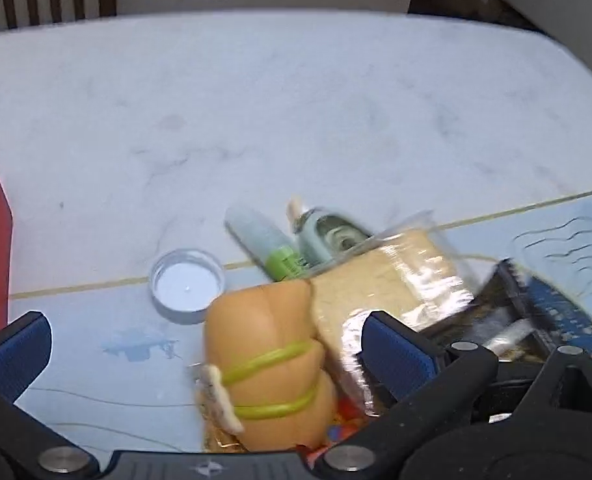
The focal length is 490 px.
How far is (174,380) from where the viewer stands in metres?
0.225

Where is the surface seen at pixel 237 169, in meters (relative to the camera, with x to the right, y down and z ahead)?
(-0.038, -0.047, 0.321)

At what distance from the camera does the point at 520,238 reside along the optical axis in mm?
327

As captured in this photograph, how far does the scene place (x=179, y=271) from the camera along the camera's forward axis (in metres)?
0.259

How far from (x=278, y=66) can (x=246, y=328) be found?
0.293m

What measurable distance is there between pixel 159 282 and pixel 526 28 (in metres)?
2.620

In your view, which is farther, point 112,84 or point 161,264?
point 112,84

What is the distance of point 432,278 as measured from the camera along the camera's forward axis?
227mm

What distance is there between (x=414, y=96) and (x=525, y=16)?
2.293m

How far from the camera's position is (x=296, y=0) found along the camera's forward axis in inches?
46.03

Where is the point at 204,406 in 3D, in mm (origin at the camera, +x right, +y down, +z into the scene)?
(-39, 76, 208)

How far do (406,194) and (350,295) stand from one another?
0.440 ft

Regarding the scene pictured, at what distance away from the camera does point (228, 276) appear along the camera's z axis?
26.8 cm

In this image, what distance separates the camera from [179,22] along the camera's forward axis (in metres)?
0.432

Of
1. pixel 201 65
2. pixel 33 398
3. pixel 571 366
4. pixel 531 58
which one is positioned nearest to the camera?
pixel 571 366

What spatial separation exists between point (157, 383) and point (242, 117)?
0.212 metres

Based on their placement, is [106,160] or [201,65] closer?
[106,160]

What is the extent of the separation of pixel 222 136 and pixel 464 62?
0.295 meters

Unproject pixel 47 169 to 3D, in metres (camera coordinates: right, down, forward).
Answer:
(-0.165, -0.046, 0.293)

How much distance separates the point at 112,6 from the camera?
35.53 inches

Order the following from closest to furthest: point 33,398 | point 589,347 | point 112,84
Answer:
point 33,398
point 589,347
point 112,84

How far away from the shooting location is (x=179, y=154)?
0.320m
